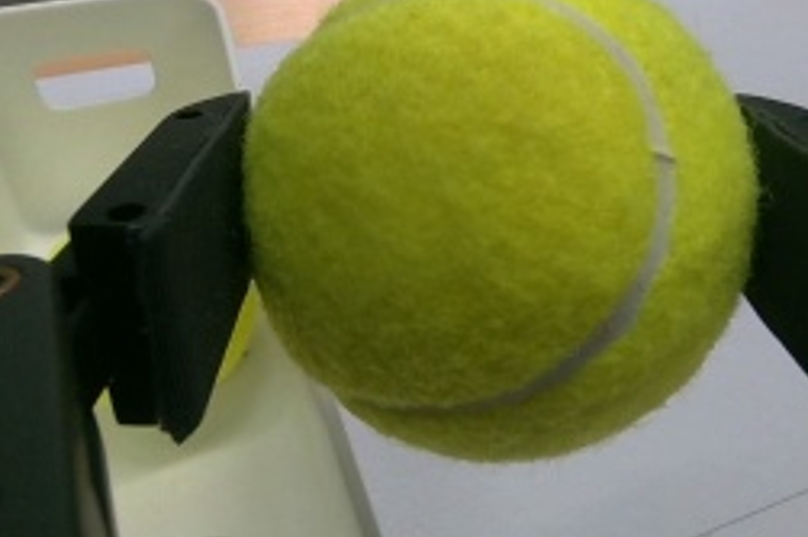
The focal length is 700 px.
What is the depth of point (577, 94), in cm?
8.0
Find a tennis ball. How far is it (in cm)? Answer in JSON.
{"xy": [503, 178], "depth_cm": 7.9}
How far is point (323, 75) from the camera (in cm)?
8.9
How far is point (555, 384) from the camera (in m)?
0.083
